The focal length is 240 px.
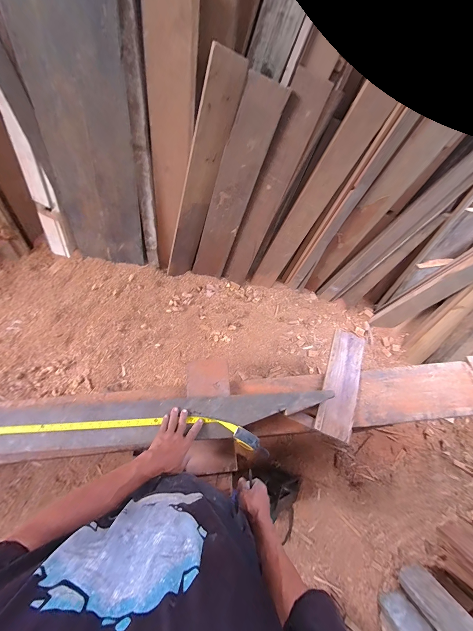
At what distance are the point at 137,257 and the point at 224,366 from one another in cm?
64.8

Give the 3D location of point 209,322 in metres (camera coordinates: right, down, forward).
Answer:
(-0.121, 0.032, 1.091)

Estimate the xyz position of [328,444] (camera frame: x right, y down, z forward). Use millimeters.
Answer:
(481, 672, 1269)

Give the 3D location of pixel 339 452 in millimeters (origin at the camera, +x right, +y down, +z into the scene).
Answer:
(530, 703, 1248)

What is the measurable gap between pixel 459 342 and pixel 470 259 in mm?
420

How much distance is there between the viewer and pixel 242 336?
108.8 cm

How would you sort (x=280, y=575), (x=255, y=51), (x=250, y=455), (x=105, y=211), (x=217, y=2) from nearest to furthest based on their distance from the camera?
(x=280, y=575)
(x=217, y=2)
(x=255, y=51)
(x=105, y=211)
(x=250, y=455)

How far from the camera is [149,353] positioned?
1014 mm

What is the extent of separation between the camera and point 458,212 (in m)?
0.954

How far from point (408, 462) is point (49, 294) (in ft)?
6.233

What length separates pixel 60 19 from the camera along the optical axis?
1.919 feet

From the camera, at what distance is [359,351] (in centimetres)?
92.3

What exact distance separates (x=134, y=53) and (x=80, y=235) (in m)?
0.657

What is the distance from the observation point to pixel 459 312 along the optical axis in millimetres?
1193

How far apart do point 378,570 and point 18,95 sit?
217.4 cm

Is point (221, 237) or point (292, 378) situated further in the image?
point (221, 237)

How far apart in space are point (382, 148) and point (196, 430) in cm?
104.6

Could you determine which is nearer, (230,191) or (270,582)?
(270,582)

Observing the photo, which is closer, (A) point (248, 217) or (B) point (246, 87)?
(B) point (246, 87)

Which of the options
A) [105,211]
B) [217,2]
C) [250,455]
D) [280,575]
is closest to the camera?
[280,575]

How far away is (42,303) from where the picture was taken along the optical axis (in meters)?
1.067

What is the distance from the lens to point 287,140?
77.1 cm

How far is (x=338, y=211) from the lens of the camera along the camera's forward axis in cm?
94.7
